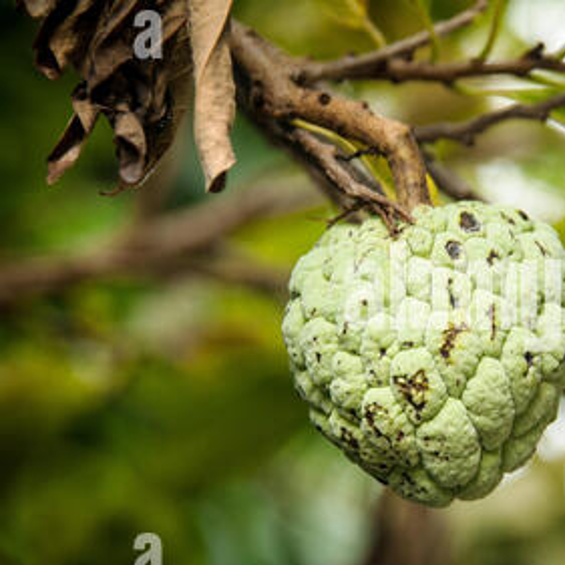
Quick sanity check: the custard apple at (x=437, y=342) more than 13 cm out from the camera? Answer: yes
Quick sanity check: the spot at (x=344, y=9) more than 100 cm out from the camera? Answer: no
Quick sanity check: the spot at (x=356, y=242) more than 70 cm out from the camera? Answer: no
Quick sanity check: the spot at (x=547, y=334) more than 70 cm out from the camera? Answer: no
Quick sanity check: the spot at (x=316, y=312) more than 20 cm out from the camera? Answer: yes
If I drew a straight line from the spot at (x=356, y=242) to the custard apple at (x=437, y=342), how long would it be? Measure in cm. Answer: 3.6
